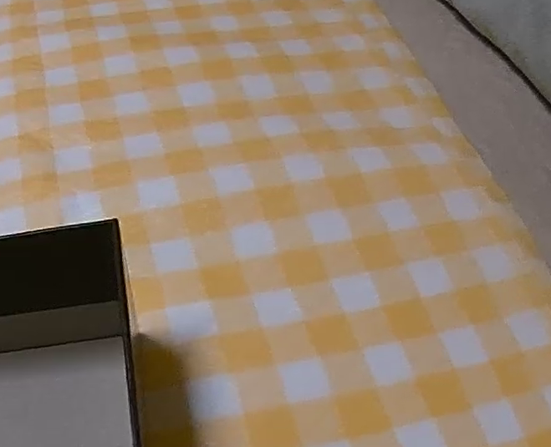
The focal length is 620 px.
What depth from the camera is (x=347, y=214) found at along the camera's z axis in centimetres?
31.9

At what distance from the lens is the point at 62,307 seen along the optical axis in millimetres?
229

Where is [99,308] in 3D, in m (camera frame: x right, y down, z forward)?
(-0.068, 0.033, 0.234)

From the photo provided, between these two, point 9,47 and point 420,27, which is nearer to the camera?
point 9,47

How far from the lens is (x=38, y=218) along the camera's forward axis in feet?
0.981

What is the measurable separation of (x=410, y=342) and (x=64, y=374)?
0.151 meters

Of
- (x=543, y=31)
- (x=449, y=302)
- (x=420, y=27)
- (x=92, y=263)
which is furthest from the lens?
(x=420, y=27)

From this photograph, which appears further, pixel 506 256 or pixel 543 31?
pixel 543 31

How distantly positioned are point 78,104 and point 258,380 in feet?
0.676

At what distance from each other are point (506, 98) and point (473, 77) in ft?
0.090

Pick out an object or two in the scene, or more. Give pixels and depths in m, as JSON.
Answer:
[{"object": "yellow checked cloth", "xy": [138, 38], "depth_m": 0.405}]

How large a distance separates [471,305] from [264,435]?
12.2cm

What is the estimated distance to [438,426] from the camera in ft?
0.799

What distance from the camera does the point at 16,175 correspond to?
12.50 inches

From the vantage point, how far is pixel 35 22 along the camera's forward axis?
413mm

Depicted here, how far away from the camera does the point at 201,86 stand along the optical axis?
37.6 cm

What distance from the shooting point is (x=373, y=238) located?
0.310 metres

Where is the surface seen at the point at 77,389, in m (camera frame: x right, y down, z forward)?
(-0.079, 0.065, 0.232)
